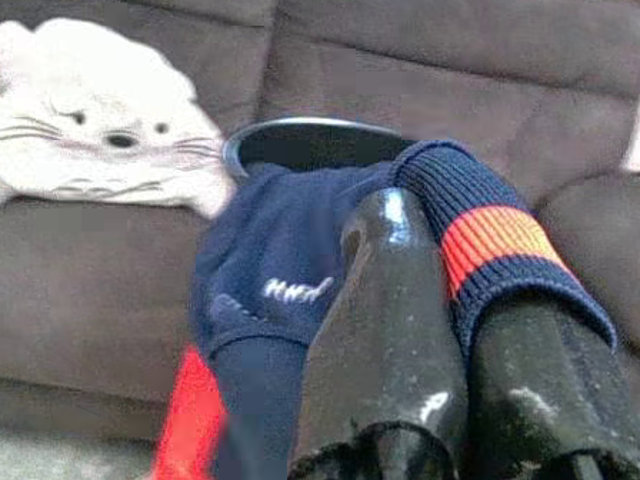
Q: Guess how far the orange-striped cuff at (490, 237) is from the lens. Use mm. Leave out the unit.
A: 67
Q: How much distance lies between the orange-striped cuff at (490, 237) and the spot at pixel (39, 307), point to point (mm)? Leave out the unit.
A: 901
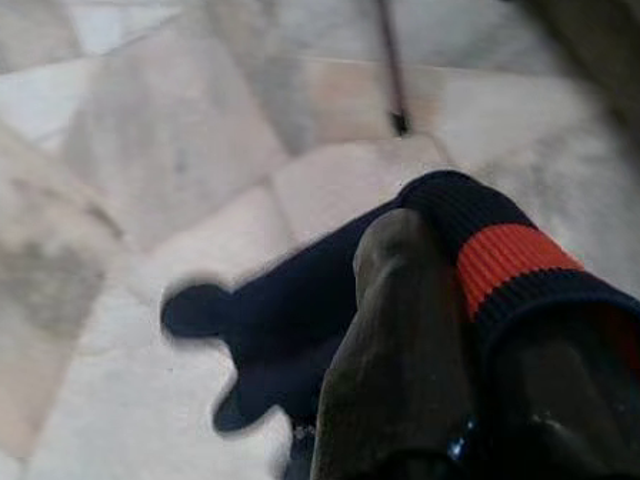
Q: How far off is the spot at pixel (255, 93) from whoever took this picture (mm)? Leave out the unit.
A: 849
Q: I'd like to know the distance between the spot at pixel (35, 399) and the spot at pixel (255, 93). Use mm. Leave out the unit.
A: 492
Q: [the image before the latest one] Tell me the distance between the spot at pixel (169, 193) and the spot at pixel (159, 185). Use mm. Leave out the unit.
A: 23
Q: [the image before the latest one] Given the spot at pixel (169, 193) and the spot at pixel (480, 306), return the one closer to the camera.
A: spot at pixel (480, 306)
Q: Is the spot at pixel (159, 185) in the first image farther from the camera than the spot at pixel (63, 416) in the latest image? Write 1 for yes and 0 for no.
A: 1
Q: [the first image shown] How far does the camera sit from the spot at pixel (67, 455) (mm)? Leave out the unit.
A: 1078
